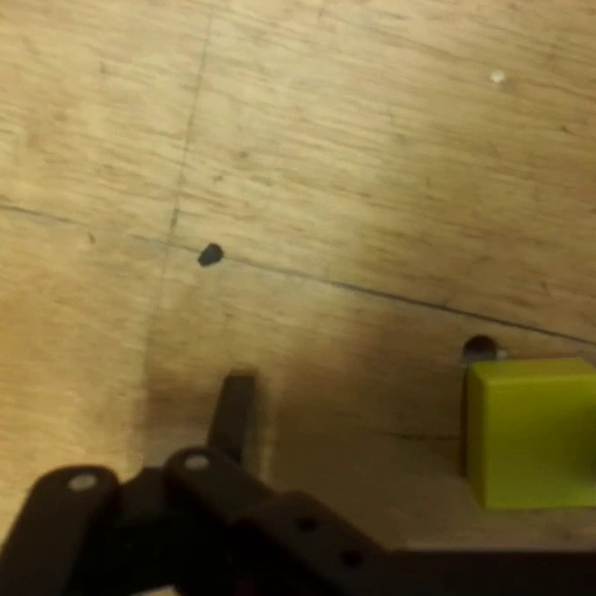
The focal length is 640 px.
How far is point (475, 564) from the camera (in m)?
0.09
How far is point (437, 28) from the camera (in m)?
0.14
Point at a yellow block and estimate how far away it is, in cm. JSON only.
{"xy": [540, 435], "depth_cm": 14.5}
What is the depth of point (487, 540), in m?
0.17
